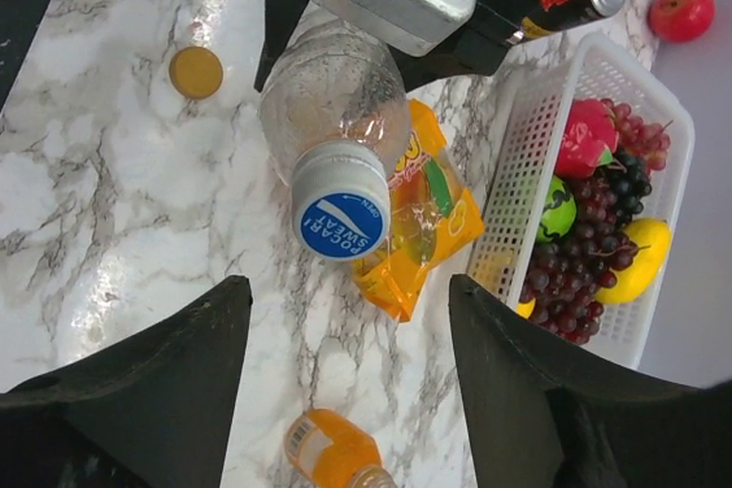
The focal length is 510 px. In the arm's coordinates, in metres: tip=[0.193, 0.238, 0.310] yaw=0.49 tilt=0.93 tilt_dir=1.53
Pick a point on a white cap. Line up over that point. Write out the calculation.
White cap: pixel (340, 184)
Going straight down, the gripper lands at: (143, 215)
Gap right in the image ≈ -0.004 m
Gap up in the image ≈ 0.031 m
Image right, in the arm's axes = (cos(yaw), sin(yaw)) = (cos(0.49), sin(0.49)) = (0.882, 0.471)
Image up, in the arm's axes = (-sin(yaw), cos(yaw)) = (-0.471, 0.882)
Move = gap right × image right + gap up × image up = -0.004 × (0.882, 0.471) + 0.031 × (-0.471, 0.882) = (-0.018, 0.025) m
Goal = tip + move = (0.193, 0.238) + (-0.018, 0.025) = (0.175, 0.263) m
Distance to move = √((-0.018)² + 0.025²) = 0.031 m
Lined up to begin with (within 0.02 m)? 0.031 ≥ 0.02, so no
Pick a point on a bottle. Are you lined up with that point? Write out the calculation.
Bottle: pixel (334, 454)
Going straight down, the gripper lands at: (143, 215)
Gap right in the image ≈ 0.126 m
Gap up in the image ≈ -0.206 m
Image right, in the arm's axes = (cos(yaw), sin(yaw)) = (cos(0.49), sin(0.49)) = (0.882, 0.471)
Image up, in the arm's axes = (-sin(yaw), cos(yaw)) = (-0.471, 0.882)
Move = gap right × image right + gap up × image up = 0.126 × (0.882, 0.471) + (-0.206) × (-0.471, 0.882) = (0.208, -0.122) m
Goal = tip + move = (0.193, 0.238) + (0.208, -0.122) = (0.401, 0.116) m
Distance to move = √(0.208² + (-0.122)²) = 0.241 m
Lined up (within 0.02 m)? 0.241 ≥ 0.02, so no
